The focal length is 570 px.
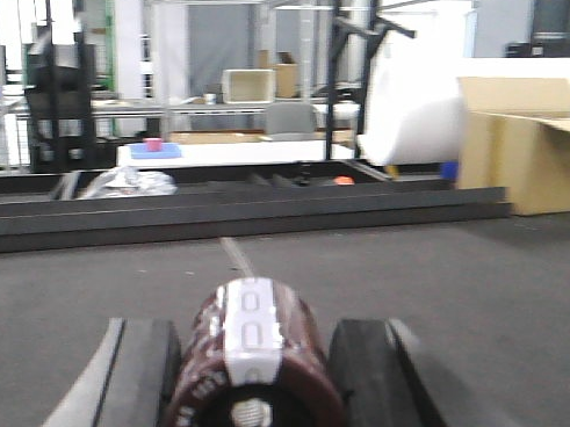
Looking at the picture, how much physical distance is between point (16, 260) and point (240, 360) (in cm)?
110.4

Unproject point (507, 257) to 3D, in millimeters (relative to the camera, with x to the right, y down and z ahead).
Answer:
(427, 84, 1140)

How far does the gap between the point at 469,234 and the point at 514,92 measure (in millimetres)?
484

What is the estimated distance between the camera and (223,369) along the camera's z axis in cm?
8.9

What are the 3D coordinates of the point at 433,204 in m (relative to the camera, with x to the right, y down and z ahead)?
(0.342, -0.020, 1.353)

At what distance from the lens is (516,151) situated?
137.8 centimetres

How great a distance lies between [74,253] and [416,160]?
3.552 ft

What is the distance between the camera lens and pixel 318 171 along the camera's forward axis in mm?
2026

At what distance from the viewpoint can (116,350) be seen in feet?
0.33

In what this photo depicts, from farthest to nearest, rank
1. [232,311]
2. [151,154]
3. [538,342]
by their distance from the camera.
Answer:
1. [151,154]
2. [538,342]
3. [232,311]

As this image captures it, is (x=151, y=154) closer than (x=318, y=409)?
No

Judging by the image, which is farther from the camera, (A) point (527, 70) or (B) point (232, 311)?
(A) point (527, 70)

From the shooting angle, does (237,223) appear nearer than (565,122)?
Yes

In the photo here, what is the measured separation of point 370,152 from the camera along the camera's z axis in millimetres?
1897

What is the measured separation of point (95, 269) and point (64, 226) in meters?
0.15

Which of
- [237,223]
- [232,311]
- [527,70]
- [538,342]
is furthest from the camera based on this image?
[527,70]

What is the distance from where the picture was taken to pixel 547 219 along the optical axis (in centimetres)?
137.7

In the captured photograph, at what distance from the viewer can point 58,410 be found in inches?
3.27

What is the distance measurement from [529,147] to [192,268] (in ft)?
2.69

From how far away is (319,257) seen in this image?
1.12m

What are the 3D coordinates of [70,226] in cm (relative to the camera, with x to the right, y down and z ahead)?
(-42.6, 2.7, 112.3)

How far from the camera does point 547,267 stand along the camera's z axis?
1.09 meters

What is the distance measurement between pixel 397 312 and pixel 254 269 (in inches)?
10.73
